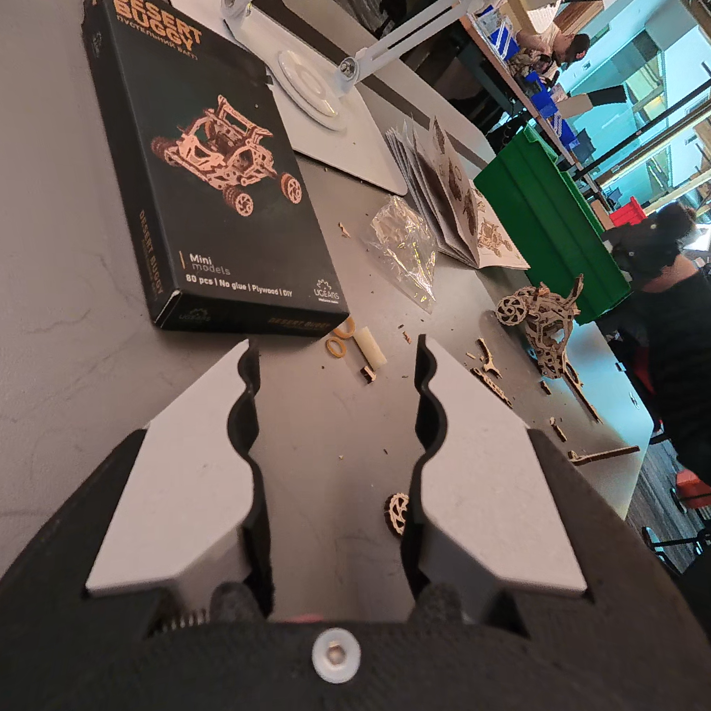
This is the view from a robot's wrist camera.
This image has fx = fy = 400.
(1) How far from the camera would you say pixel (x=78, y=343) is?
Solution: About 5.1 in from the camera.
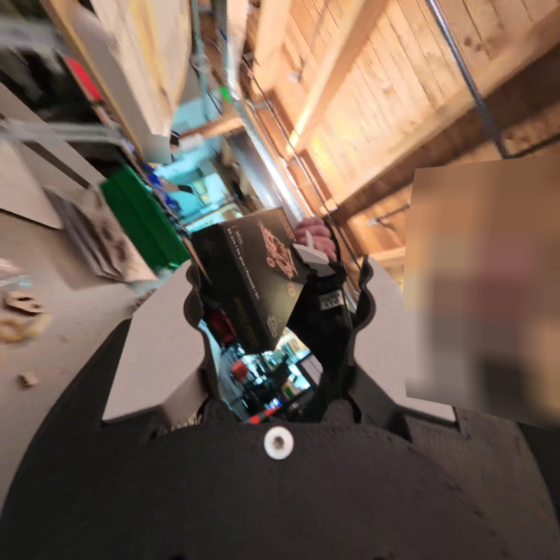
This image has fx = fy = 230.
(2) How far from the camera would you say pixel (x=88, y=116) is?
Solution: About 80.2 in from the camera.
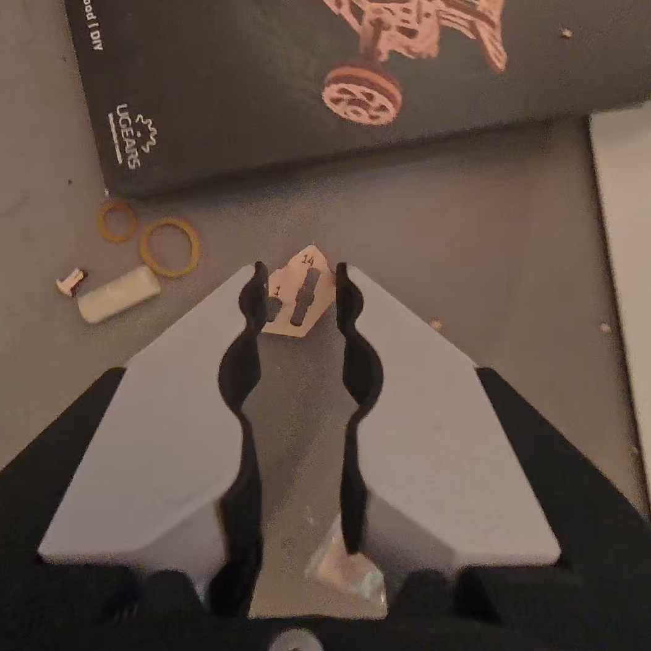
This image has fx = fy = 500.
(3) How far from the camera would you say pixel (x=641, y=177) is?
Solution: About 6.5 in from the camera.
